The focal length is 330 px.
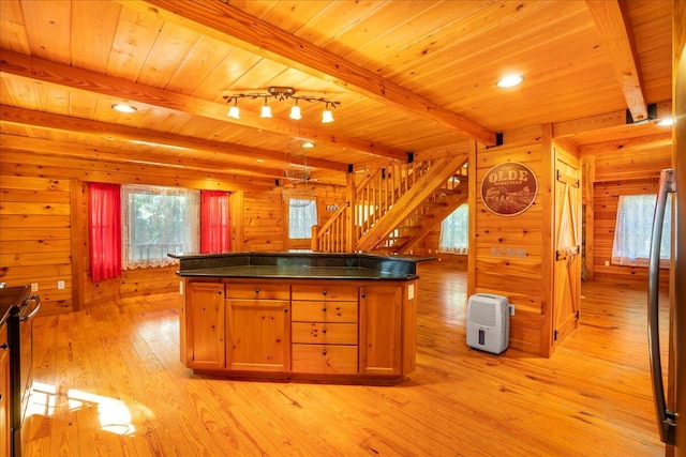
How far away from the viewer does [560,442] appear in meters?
2.08

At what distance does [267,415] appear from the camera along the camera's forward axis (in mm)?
2363

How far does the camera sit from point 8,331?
1.58 metres

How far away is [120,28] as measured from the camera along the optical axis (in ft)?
5.96

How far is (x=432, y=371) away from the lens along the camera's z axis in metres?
3.08

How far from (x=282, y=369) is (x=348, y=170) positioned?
380cm

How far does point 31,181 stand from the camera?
4.83 metres

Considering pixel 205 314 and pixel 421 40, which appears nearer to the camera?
pixel 421 40

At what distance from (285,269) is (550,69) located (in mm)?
2764

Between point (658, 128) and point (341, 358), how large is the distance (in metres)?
4.09

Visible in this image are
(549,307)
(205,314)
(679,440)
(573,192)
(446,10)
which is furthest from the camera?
(573,192)

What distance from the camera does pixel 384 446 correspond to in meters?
2.03

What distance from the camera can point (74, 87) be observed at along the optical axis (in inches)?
90.0

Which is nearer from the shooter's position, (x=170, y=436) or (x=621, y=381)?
(x=170, y=436)

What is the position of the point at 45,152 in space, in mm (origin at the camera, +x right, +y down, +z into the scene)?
(-4344, -1111, 4777)

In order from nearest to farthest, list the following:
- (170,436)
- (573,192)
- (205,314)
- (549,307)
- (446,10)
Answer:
(446,10) < (170,436) < (205,314) < (549,307) < (573,192)

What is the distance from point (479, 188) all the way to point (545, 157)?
725mm

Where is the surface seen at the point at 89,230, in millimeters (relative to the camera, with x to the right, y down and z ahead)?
(-4123, 35, 5320)

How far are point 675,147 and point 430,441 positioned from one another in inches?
78.8

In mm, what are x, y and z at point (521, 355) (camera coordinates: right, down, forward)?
(1894, 1354, 3473)

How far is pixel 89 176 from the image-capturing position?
5.30 metres

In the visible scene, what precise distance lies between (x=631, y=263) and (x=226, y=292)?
8.15 meters

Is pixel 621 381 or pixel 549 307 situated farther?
pixel 549 307
